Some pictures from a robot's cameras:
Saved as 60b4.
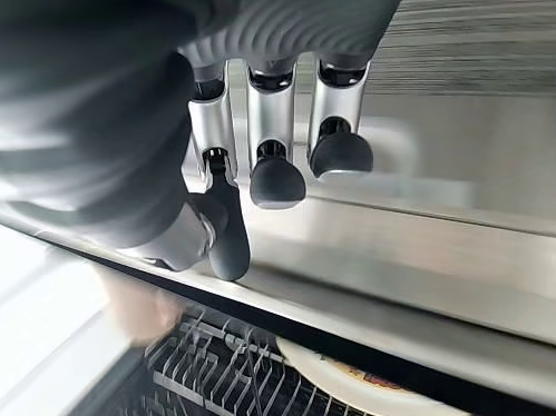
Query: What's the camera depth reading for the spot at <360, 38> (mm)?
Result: 85 mm.
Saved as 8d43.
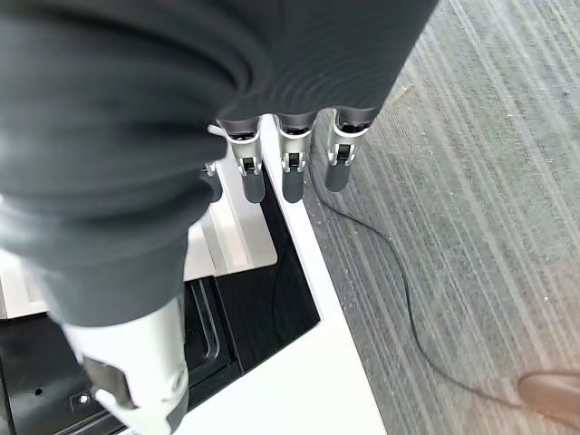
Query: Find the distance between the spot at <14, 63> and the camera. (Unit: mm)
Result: 39 mm.
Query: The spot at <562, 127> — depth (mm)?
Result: 453 mm.
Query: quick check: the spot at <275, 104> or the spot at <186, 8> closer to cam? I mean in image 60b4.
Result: The spot at <186, 8>.
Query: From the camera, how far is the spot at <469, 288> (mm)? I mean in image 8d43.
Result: 528 mm.
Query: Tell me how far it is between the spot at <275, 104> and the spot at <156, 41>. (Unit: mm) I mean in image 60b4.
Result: 88 mm.
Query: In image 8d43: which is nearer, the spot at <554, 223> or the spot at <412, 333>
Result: The spot at <554, 223>.
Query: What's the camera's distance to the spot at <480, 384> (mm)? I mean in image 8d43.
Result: 526 mm.
